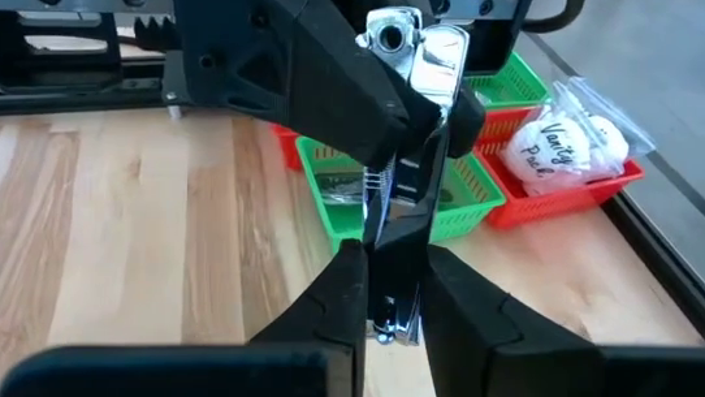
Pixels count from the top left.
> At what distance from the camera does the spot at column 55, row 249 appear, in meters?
Depth: 0.338 m.
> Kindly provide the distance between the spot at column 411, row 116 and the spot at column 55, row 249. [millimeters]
They're about 357 mm apart.
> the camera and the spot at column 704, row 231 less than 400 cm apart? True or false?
true
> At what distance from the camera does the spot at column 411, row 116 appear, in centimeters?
Close to 9.0 cm.
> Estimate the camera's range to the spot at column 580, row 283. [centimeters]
It's about 36.7 cm away.
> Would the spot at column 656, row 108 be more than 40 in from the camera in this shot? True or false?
true
